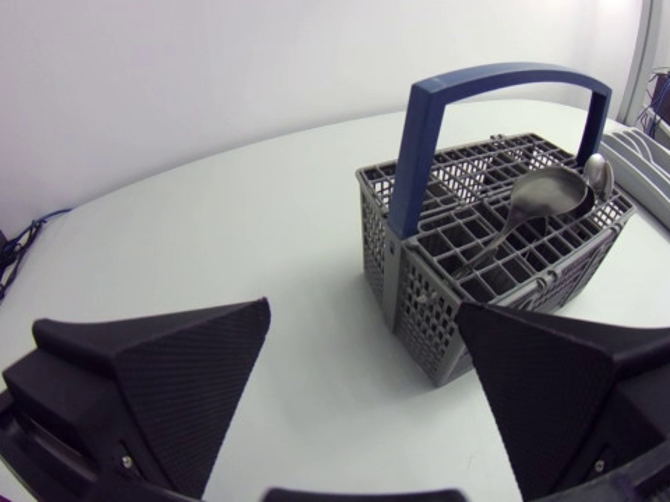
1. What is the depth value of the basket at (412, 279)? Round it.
about 19 centimeters
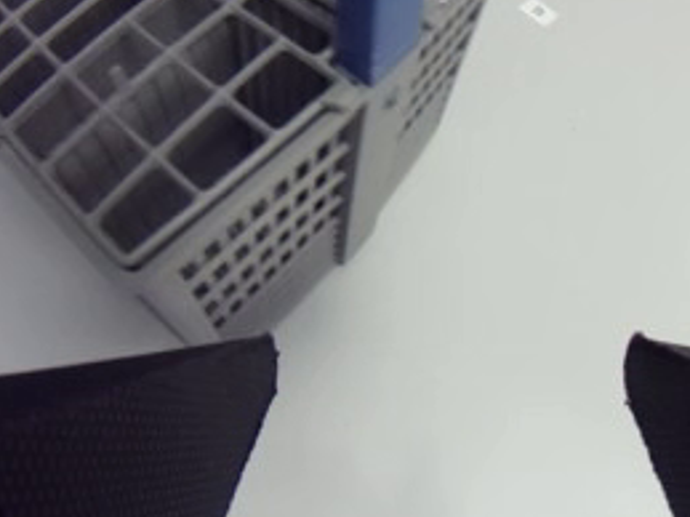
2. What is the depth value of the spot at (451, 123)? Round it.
about 26 centimeters
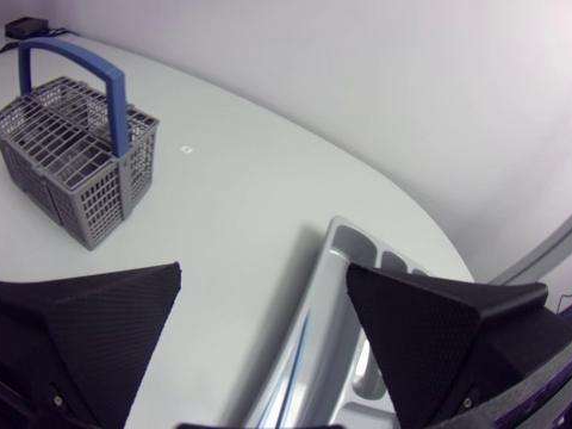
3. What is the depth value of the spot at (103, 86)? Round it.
about 46 centimeters
